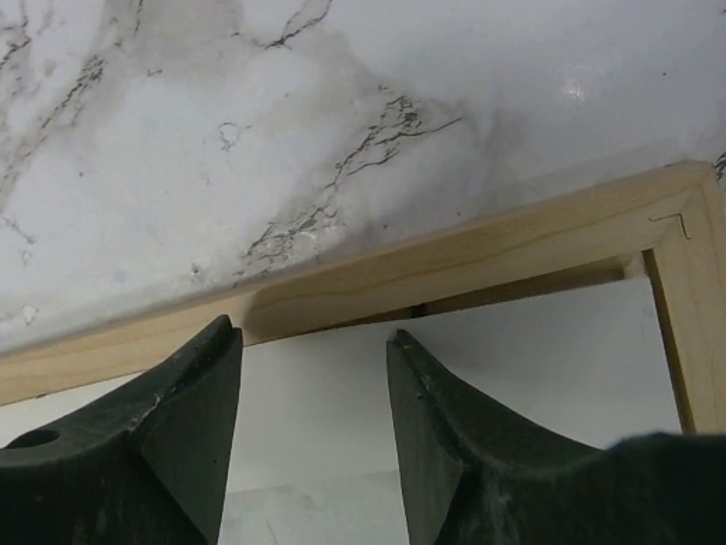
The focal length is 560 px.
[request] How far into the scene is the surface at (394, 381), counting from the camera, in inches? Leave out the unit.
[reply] 5.3
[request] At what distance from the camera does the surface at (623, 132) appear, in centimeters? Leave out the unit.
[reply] 13.7
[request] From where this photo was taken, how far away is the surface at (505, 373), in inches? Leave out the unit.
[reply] 6.1
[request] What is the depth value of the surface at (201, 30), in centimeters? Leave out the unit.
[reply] 15.4
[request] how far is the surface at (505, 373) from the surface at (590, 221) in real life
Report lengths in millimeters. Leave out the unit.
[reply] 46
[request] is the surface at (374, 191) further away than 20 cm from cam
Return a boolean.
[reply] False
